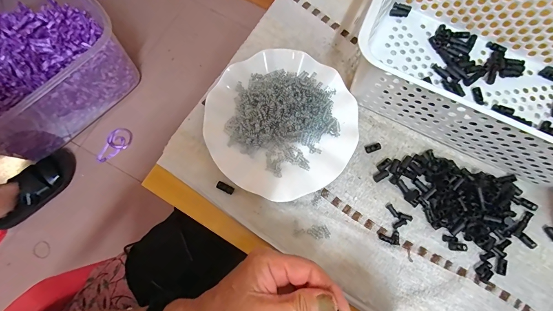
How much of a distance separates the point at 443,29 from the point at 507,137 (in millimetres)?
193

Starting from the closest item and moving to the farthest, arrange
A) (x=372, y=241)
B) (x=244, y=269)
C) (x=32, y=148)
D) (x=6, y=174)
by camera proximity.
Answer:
(x=244, y=269)
(x=372, y=241)
(x=32, y=148)
(x=6, y=174)

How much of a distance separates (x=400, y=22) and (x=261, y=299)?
399 mm

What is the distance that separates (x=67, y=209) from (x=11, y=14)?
1.694ft

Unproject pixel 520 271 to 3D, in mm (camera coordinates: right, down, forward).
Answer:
(285, 135, 343)

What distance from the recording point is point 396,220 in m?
0.354

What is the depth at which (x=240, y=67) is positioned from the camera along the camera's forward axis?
37.0cm

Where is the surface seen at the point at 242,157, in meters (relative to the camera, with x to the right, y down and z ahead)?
(-0.041, 0.003, 0.357)

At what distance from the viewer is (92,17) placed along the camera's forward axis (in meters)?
0.844

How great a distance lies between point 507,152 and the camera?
32.2cm

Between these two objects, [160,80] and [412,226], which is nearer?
[412,226]

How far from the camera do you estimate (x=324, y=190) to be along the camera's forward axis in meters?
0.359

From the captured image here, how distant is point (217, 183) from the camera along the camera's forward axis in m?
0.353

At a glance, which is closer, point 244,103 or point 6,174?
point 244,103

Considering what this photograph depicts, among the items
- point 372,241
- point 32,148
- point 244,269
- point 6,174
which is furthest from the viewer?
point 6,174

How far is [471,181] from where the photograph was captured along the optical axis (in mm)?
355

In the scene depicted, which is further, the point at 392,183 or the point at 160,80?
the point at 160,80

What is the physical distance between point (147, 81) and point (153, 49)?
0.343 ft

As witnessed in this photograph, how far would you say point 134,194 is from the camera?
2.838ft

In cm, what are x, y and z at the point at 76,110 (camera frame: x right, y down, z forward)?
(-53.3, -11.9, 78.2)

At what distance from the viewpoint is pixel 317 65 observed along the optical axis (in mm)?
379

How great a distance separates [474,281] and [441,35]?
31.9 centimetres

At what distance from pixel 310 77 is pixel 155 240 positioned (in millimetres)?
305
